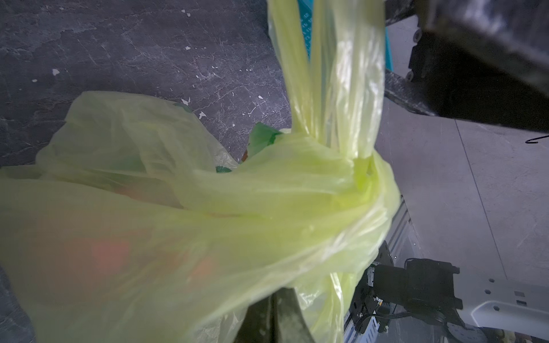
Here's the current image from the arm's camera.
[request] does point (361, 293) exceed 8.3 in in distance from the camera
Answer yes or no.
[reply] yes
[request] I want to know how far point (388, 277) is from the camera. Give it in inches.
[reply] 14.7 in
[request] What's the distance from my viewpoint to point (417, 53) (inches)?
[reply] 4.0 in
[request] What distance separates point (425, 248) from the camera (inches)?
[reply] 24.9 in
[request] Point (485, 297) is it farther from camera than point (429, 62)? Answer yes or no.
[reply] yes
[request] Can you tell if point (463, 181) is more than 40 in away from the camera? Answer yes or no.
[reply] no
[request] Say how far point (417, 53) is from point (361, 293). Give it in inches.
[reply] 16.5 in
